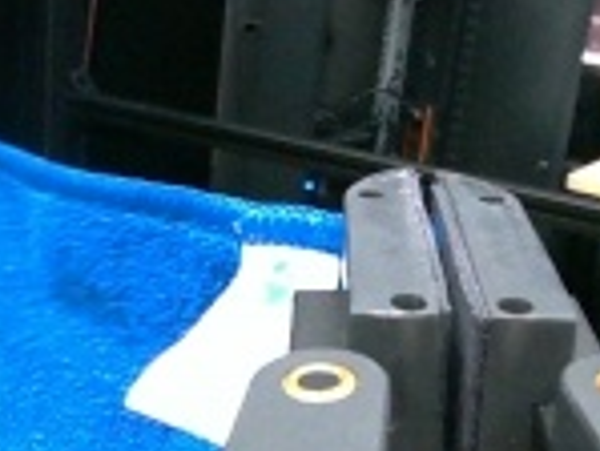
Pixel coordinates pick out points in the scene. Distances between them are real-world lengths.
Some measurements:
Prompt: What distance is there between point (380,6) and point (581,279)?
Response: Around 31.5 inches.

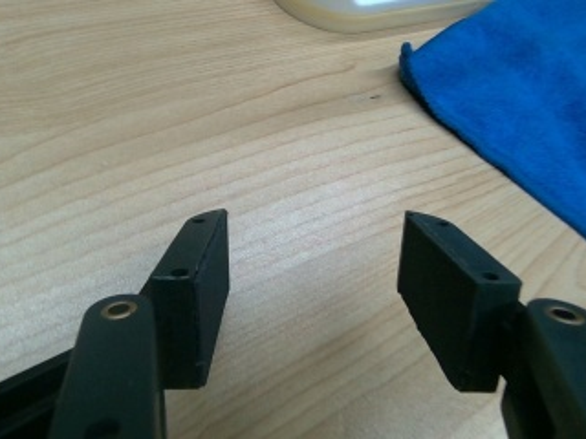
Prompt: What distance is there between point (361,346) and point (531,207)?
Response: Around 4.0 inches.

